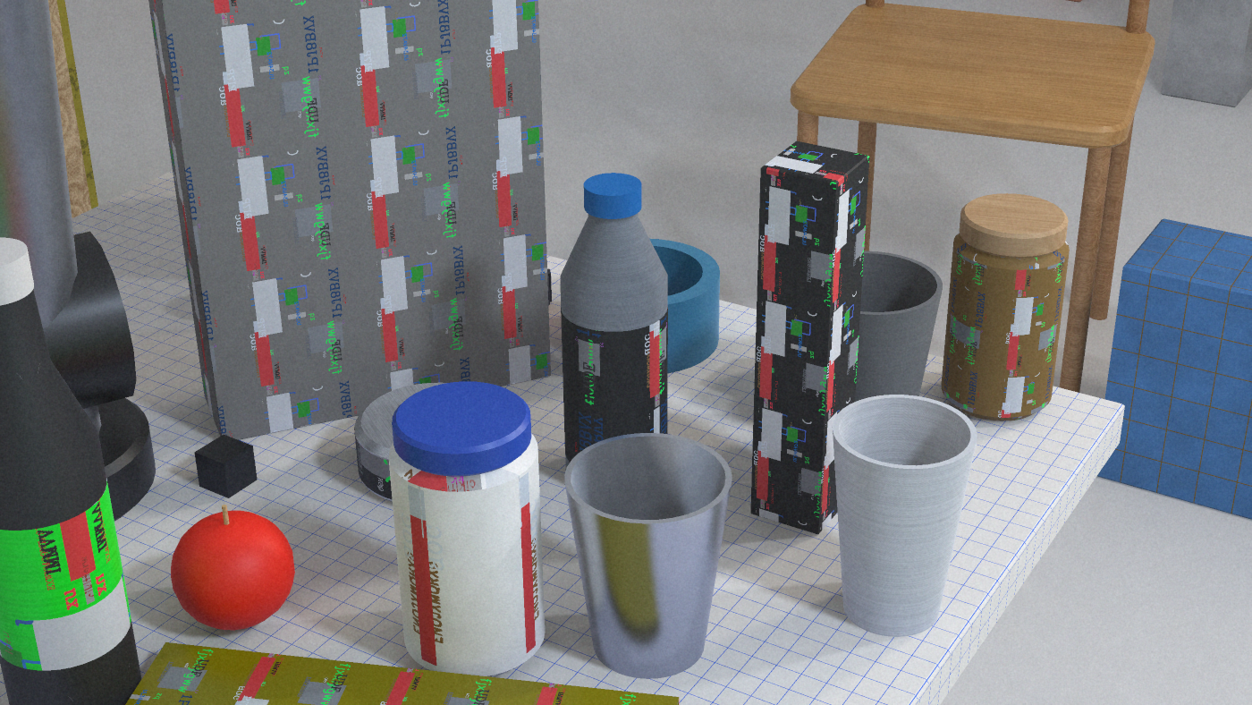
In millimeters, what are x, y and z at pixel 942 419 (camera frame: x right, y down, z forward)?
(154, 32, 868)

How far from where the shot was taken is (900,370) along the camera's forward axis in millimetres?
977

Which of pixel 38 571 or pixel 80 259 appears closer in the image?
pixel 38 571

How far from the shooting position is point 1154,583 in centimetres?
216.6

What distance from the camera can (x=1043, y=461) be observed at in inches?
39.97

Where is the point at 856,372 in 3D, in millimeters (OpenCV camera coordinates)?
(121, 11, 943)

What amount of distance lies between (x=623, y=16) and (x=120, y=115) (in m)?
1.172

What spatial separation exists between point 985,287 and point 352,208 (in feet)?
1.181

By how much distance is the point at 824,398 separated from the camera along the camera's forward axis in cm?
91.2

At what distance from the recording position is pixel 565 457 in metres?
1.000

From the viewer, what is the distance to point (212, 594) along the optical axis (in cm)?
85.4

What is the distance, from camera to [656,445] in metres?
0.859

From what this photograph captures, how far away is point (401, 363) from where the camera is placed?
1.062m

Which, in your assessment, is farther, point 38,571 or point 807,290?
point 807,290

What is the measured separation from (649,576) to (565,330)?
0.186 metres

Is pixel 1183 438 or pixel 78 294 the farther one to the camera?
pixel 1183 438

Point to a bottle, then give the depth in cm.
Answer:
[613, 321], 93.1 cm

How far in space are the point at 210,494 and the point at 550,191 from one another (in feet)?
7.431
